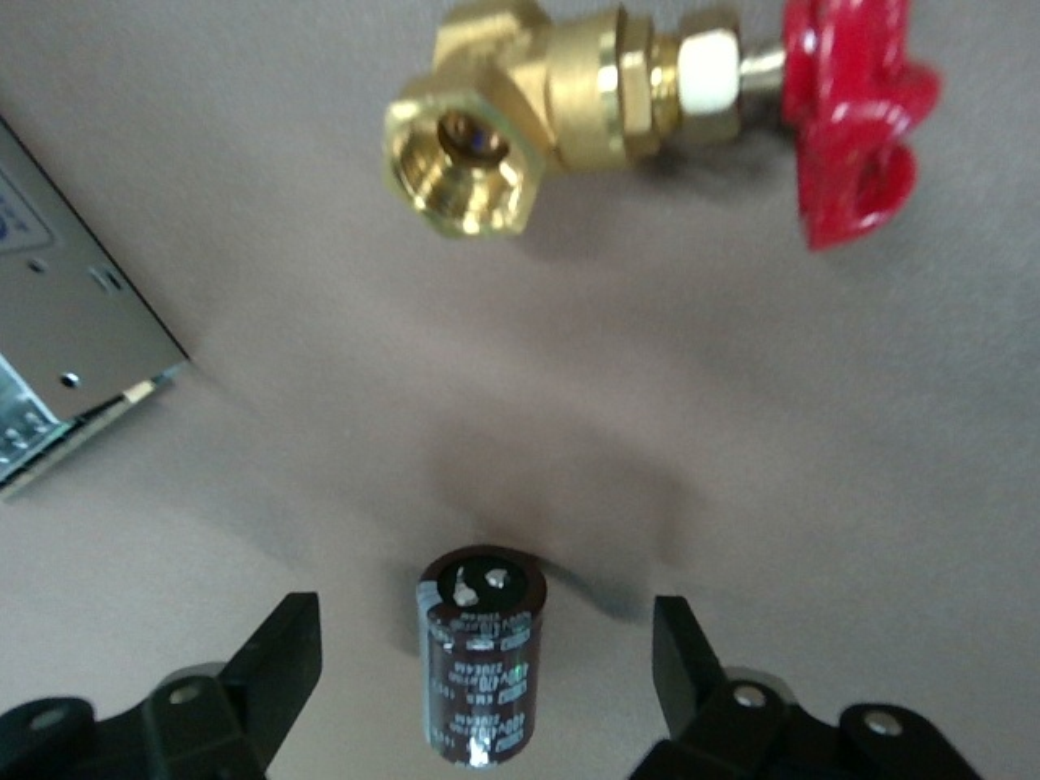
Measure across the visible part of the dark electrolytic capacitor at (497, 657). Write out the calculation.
Physical span: about 2.7 cm
Edge pixels: (423, 657), (538, 657)
Apparent span = 538 - 423 = 115 px
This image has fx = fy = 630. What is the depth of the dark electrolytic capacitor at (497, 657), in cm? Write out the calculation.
Distance = focal length * physical span / apparent span = 630 * 2.7 / 115 = 14.8 cm
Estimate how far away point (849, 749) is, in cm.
9.6
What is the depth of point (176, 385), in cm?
16.3
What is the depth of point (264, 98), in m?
0.129
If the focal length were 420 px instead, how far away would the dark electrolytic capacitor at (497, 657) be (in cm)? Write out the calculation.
Distance = focal length * physical span / apparent span = 420 * 2.7 / 115 = 9.9 cm
